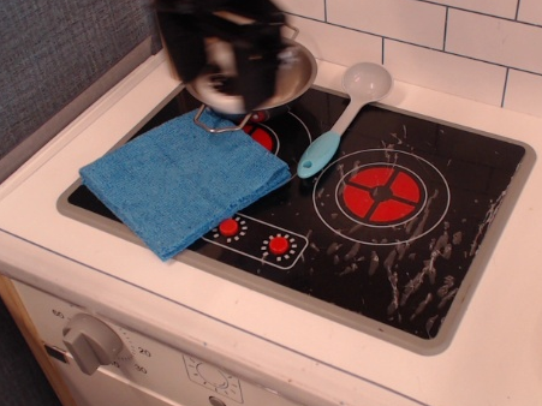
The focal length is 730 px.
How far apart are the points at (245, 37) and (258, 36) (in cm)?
0.7
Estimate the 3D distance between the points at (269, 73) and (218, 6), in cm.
5.2
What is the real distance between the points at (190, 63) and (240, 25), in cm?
5.5
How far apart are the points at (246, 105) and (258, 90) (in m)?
0.012
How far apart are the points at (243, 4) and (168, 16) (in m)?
0.054
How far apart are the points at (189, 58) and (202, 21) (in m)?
0.035
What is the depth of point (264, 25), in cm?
38.5
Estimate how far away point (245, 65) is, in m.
0.388
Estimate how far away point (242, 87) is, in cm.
40.3
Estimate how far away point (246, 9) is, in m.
0.377
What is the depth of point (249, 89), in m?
0.401
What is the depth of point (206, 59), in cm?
44.7
